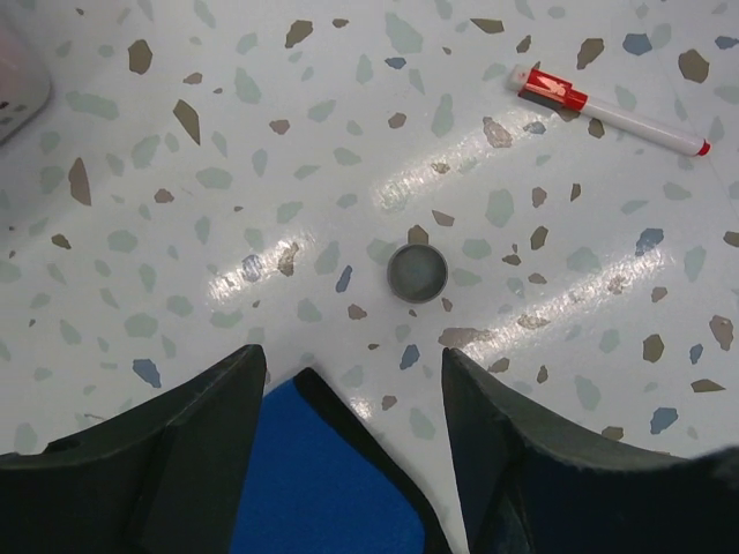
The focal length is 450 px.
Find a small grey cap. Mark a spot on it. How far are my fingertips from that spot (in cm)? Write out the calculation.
Where the fingertips would meet: at (351, 355), depth ~ 14.8 cm
Small grey cap: at (417, 274), depth ~ 25.2 cm
Forward = object depth - fingertip depth = 25.2 - 14.8 = 10.4 cm
Right of the fingertips ~ 3.1 cm
Down from the fingertips ~ -2.8 cm
Total distance = sqrt(forward**2 + right**2 + down**2) = sqrt(10.4**2 + 3.1**2 + (-2.8)**2) = 11.2 cm
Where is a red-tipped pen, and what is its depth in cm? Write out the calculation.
Pixel: (612, 110)
Edge pixels: (511, 76), (710, 148)
Apparent span = sqrt((710 - 511)**2 + (148 - 76)**2) = 212 px
True span ~ 11.3 cm
Distance from the camera = focal length * true span / apparent span = 450 * 11.3 / 212 = 24.0 cm
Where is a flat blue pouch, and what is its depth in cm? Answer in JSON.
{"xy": [323, 485], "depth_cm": 25.9}
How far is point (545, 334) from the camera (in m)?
0.255
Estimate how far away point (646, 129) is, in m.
0.241
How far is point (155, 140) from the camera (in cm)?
25.6
